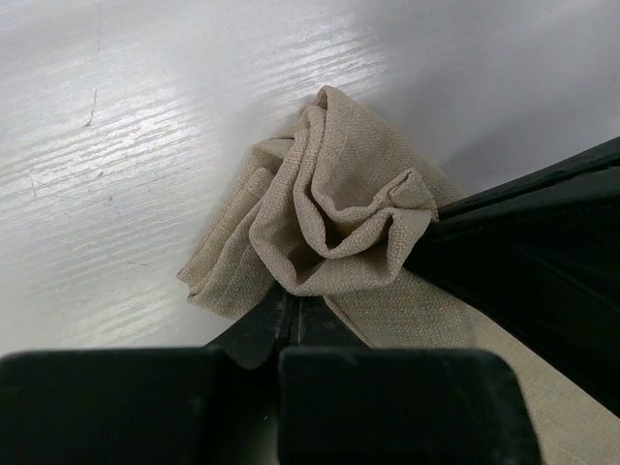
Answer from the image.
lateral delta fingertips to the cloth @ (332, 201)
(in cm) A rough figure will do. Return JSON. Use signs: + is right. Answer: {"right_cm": 1}
